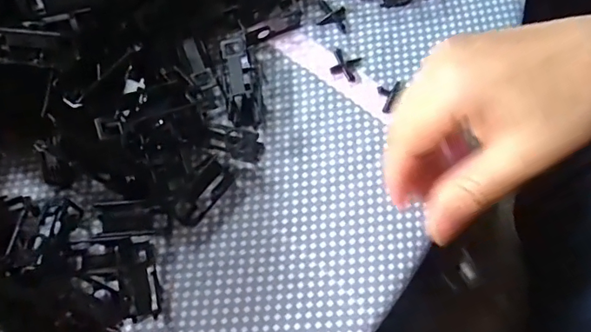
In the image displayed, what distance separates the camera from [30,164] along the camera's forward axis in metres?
0.29

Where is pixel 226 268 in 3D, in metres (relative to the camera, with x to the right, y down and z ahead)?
(-0.036, 0.054, 0.265)

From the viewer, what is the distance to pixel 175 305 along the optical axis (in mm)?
260

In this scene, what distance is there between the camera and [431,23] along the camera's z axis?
1.035 ft

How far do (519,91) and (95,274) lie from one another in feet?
0.72

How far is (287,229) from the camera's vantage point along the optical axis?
0.893 feet

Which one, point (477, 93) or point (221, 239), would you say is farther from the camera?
point (221, 239)

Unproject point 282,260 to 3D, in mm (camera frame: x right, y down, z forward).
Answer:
(-7, 50, 265)

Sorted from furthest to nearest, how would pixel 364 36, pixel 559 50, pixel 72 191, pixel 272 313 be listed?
1. pixel 364 36
2. pixel 72 191
3. pixel 272 313
4. pixel 559 50

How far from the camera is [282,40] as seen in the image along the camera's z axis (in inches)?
12.36

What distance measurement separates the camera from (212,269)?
265 millimetres

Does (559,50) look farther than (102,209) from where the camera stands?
No

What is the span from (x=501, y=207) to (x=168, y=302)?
0.53 metres

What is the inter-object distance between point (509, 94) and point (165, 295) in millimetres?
190

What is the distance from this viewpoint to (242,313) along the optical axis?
25.7 centimetres

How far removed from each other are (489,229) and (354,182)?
45.5cm

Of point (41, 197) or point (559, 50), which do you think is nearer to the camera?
point (559, 50)

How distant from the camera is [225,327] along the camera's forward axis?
0.838ft

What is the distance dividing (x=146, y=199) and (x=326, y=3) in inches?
6.49

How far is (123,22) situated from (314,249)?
16.3cm

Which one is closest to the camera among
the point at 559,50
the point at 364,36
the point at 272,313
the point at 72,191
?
the point at 559,50

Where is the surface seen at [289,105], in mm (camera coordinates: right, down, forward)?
(-3, -36, 300)

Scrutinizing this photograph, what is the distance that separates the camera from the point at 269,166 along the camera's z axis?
286 mm
